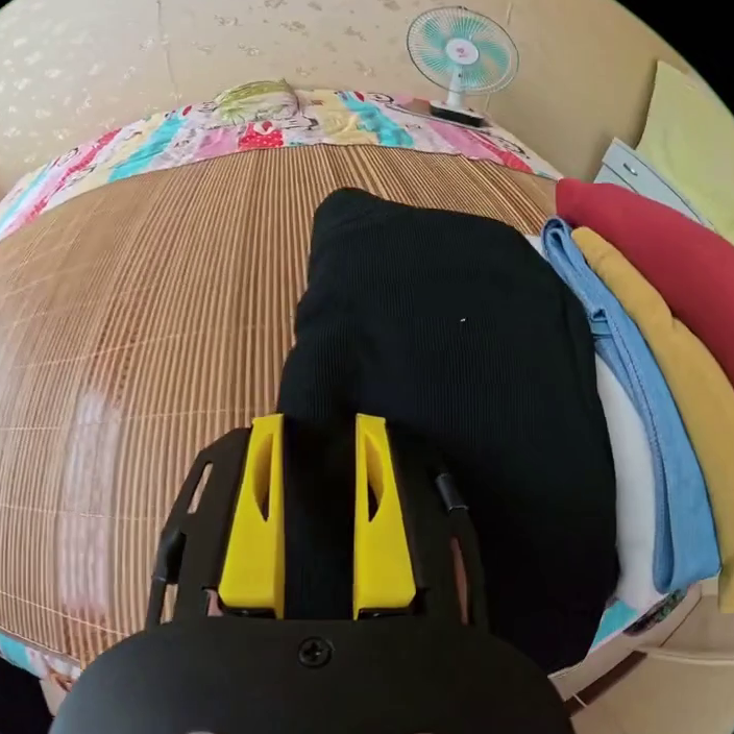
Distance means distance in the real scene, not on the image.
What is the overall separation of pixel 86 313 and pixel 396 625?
1.565ft

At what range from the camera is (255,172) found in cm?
50.5

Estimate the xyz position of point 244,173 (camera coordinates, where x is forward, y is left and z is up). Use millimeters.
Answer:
(500, 221, 400)

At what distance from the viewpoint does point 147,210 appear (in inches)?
16.59

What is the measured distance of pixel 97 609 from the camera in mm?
121

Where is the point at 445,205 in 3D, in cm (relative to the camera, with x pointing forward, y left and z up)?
(50.6, -15.0, 29.7)

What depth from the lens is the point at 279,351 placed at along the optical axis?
28.7 centimetres

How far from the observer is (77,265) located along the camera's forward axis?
1.098 feet

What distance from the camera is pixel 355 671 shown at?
0.108 feet

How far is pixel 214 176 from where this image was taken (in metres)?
0.494

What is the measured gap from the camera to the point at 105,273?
1.072 feet

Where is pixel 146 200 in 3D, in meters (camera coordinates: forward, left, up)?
(0.441, 0.411, 0.362)

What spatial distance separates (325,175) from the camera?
1.675 ft
